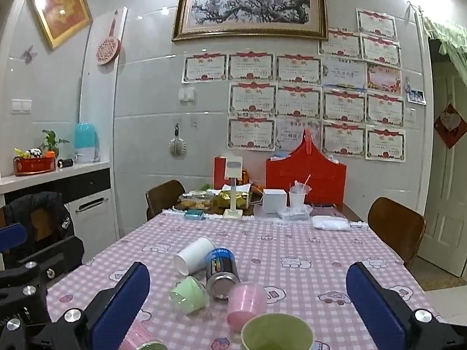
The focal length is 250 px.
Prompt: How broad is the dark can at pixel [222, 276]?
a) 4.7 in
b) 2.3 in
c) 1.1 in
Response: b

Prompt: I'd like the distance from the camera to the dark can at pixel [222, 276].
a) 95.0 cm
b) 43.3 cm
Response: b

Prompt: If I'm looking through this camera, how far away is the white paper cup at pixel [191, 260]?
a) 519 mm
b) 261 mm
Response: a

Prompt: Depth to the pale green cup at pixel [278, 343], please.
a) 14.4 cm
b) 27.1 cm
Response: b

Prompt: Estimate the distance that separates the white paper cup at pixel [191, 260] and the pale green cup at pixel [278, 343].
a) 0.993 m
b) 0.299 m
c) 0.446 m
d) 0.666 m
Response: b

